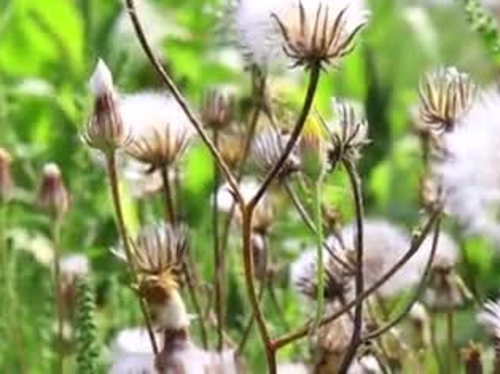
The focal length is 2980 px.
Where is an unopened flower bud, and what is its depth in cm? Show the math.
Position in the image: (104, 113)
Edges: (101, 61), (107, 153)
Size in the image = √((107 − 101)² + (153 − 61)²) = 92 px
Physical size ≈ 1.7 cm
Distance = focal length × physical size ÷ size in the image = 2980 × 1.7 ÷ 92 = 55.1 cm
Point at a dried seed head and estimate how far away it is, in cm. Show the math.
Position in the image: (298, 19)
Edges: (234, 18), (367, 19)
Size in the image = √((367 − 234)² + (19 − 18)²) = 133 px
Physical size ≈ 2.4 cm
Distance = focal length × physical size ÷ size in the image = 2980 × 2.4 ÷ 133 = 53.8 cm
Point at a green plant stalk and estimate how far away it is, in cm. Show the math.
Position in the image: (126, 242)
Edges: (107, 151), (155, 355)
Size in the image = √((155 − 107)² + (355 − 151)²) = 210 px
Physical size ≈ 3.9 cm
Distance = focal length × physical size ÷ size in the image = 2980 × 3.9 ÷ 210 = 55.3 cm
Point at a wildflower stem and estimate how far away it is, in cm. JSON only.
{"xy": [174, 85], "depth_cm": 54.3}
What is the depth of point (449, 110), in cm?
54.2
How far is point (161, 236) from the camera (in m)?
0.551
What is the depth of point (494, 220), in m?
0.483
